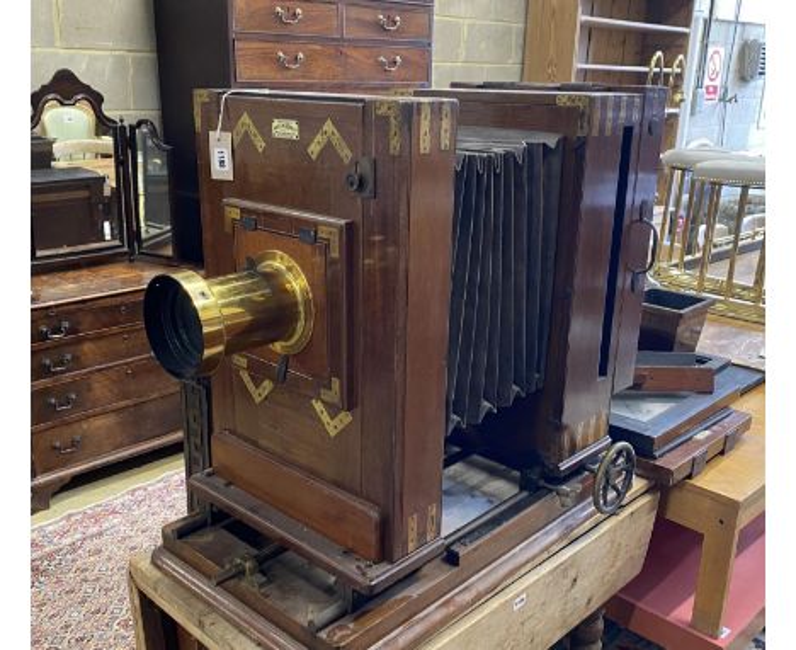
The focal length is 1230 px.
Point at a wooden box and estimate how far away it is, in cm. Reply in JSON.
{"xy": [580, 254], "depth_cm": 223.5}
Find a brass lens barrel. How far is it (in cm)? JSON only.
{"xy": [227, 313], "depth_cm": 188.2}
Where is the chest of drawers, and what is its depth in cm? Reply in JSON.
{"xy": [94, 375], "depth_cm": 388.3}
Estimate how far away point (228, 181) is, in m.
2.084
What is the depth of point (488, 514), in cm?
221.9
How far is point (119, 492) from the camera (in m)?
3.912
